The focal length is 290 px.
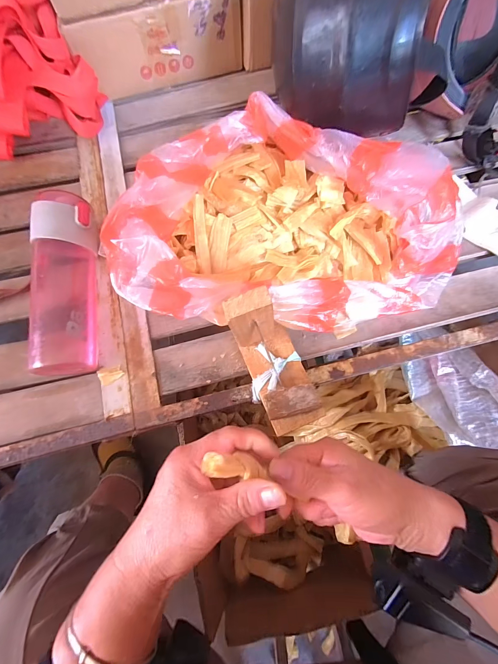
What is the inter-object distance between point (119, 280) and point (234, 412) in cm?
37.1

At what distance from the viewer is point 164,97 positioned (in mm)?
503

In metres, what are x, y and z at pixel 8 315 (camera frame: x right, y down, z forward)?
(-0.317, -0.021, 0.380)

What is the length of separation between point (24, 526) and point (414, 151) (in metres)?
0.915

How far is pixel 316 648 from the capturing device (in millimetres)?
557

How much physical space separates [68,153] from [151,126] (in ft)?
0.463

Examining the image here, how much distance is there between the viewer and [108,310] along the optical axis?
0.381 metres

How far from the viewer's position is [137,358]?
365mm

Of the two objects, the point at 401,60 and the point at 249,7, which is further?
the point at 249,7

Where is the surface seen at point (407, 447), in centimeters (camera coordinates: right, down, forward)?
(25.5, 18.6, 46.8)

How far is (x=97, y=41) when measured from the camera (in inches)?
16.64

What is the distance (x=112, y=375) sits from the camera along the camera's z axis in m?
0.354

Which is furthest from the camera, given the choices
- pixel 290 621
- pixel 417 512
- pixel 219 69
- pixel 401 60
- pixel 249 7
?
pixel 219 69

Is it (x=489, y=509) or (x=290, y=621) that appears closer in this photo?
(x=489, y=509)

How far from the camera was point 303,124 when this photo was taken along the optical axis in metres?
0.318

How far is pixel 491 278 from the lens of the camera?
38.4 cm

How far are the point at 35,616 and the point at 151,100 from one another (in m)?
0.687

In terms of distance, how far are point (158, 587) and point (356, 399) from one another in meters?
0.388

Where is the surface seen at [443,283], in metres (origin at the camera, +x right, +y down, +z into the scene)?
(0.233, -0.058, 0.349)

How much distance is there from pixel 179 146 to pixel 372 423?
473mm

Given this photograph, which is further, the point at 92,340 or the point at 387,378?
the point at 387,378

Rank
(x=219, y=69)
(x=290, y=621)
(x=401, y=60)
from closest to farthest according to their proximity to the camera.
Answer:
(x=401, y=60), (x=290, y=621), (x=219, y=69)

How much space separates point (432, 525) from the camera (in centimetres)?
21.4
